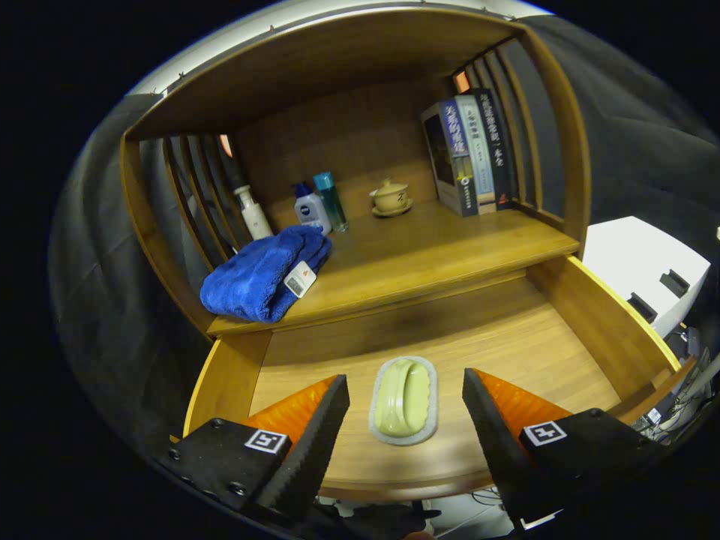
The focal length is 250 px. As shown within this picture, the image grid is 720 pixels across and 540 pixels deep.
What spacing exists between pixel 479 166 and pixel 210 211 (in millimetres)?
492

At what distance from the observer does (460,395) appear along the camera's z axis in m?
0.238

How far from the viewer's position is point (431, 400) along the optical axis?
0.783 ft

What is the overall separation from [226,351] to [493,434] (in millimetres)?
384

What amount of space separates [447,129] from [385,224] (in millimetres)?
246

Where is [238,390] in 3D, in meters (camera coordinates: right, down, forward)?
(-0.205, 0.211, 0.311)

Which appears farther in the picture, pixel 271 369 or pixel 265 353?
pixel 265 353

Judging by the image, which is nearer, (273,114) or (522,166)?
(522,166)

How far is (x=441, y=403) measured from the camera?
0.784ft

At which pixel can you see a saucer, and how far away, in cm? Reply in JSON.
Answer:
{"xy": [392, 213], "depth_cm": 50.5}

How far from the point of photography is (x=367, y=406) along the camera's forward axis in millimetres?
270

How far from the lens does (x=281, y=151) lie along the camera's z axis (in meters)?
0.508

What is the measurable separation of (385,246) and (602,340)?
14.06 inches

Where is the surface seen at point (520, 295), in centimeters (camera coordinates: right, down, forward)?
(26.4, 4.8, 34.4)

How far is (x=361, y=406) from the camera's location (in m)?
0.273

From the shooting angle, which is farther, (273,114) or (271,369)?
(273,114)

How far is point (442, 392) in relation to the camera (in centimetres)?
25.2

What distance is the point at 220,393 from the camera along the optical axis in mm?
273
